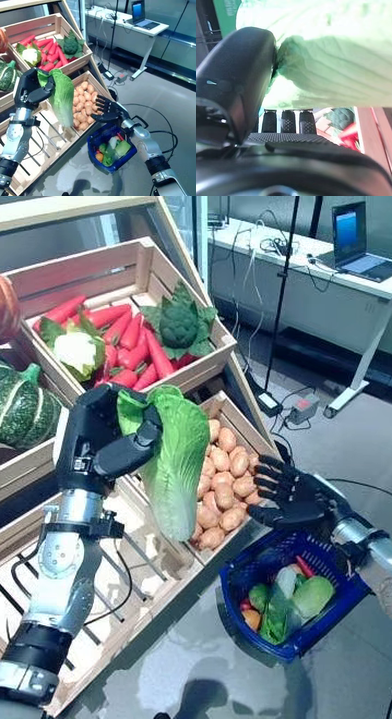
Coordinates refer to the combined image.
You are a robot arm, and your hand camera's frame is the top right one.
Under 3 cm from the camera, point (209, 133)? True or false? False
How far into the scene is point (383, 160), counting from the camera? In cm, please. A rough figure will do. 29
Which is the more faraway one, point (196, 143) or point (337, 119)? point (337, 119)
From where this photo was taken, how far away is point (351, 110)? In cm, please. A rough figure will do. 53
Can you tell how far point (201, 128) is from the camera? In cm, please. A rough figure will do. 5
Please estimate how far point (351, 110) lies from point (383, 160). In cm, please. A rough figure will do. 26
